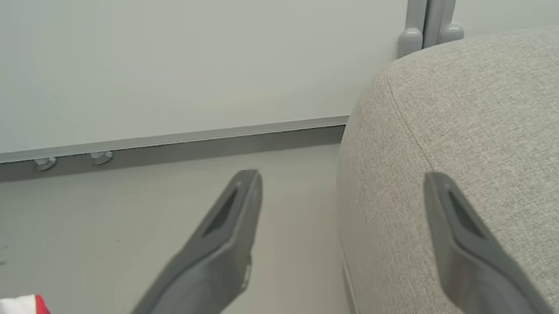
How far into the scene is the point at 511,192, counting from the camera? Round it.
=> Maybe 9 in.
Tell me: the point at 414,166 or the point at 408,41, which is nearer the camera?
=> It looks like the point at 414,166 is nearer.
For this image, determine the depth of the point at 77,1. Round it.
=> I'd say 23 in.
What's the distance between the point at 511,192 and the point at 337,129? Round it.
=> 24 in or so.
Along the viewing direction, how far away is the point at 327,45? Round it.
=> Close to 25 in.
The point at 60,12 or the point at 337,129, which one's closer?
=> The point at 60,12, by the look of it.
